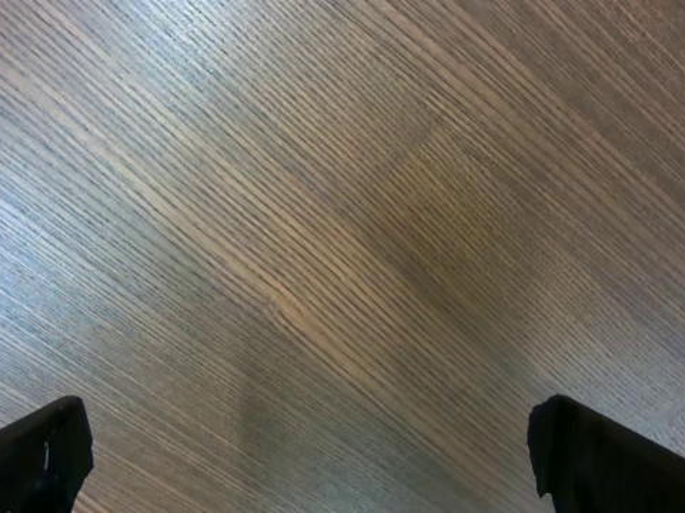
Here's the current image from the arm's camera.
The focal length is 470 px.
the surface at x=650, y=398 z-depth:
204 millimetres
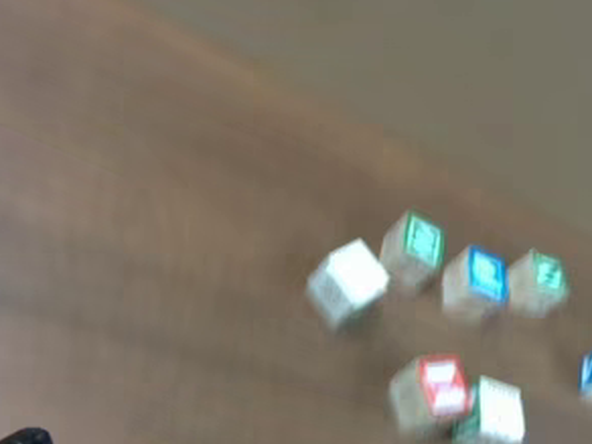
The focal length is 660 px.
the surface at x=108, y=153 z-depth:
387 millimetres
